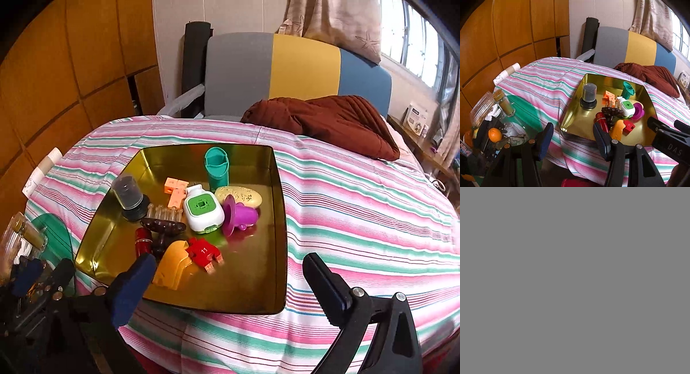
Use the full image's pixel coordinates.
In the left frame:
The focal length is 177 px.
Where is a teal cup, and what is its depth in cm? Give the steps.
Position in the image: (217, 168)
Endpoints: (207, 171), (229, 165)
Size in the image = sqrt((229 - 207)^2 + (171 - 165)^2) = 23 px
Physical size ≈ 3.5 cm
Distance = focal length * physical size / size in the image = 177 * 3.5 / 23 = 26.9 cm
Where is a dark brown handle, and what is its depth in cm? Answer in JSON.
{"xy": [162, 226], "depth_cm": 20.0}
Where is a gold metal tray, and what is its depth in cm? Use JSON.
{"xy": [253, 290], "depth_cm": 19.7}
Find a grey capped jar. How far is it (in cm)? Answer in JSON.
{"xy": [128, 196], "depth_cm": 23.9}
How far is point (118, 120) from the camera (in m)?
0.599
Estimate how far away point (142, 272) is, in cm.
8.3
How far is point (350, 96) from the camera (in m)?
0.476
